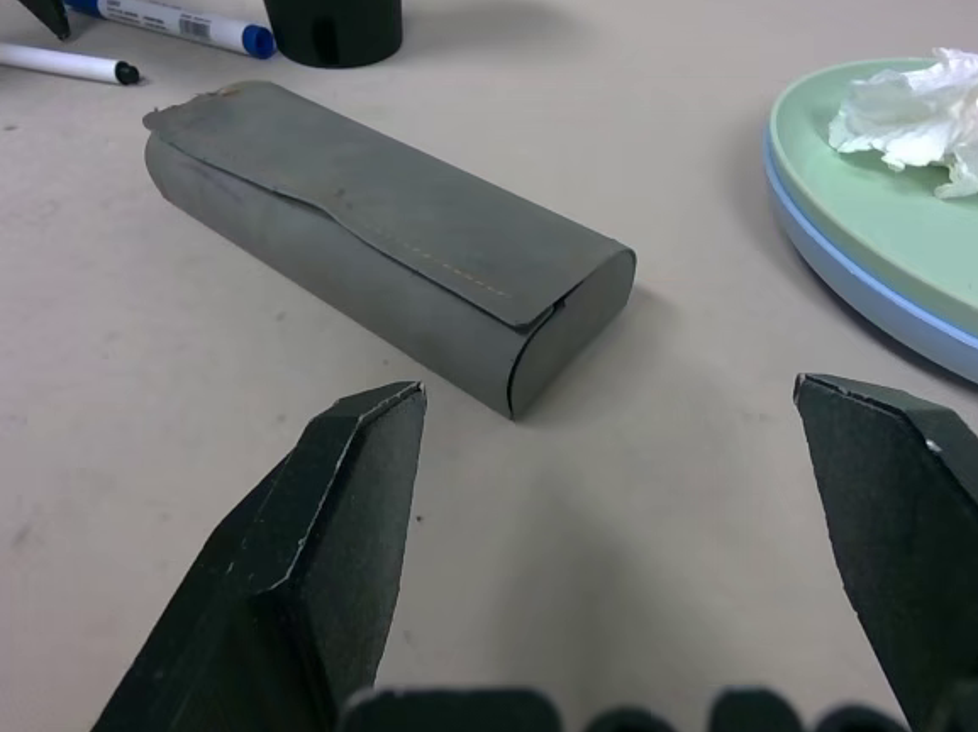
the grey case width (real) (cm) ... 5.2
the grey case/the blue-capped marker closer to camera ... grey case
